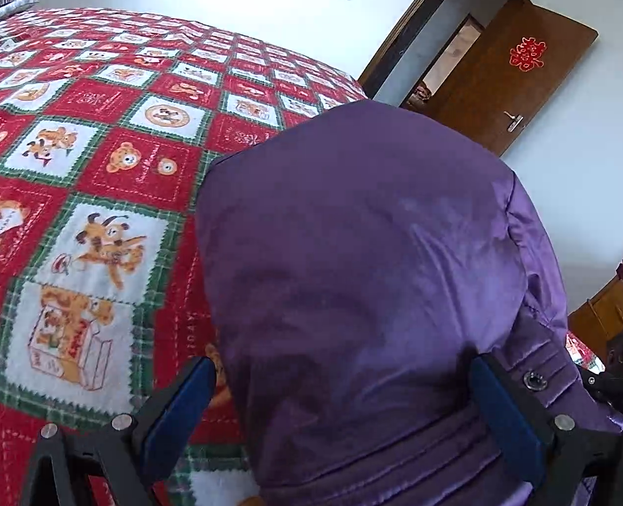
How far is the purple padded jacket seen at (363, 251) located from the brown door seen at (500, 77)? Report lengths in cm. ~249.5 cm
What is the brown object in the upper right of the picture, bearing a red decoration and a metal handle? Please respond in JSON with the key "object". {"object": "door"}
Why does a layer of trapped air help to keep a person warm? Trapped air is a poor conductor of heat, so it slows the loss of warmth from the body.
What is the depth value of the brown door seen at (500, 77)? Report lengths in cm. ~168.8 cm
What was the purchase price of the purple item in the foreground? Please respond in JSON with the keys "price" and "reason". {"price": null, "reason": "The price cannot be determined from the photo."}
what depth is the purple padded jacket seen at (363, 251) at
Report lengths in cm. ~10.1 cm
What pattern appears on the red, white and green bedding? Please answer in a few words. Checked squares with cartoon bears
